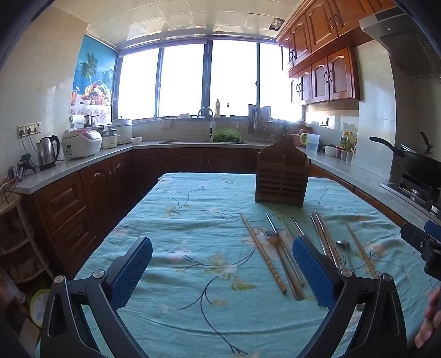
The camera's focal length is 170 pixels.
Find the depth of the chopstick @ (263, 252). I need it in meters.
About 0.299 meters
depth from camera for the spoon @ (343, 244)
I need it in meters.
About 0.296 meters
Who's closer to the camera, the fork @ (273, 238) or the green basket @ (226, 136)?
The fork
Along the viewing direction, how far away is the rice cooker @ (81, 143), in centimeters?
About 86.3 centimeters
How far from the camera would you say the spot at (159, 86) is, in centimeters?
About 197.8 centimeters
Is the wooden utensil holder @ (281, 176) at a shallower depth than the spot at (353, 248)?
Nope
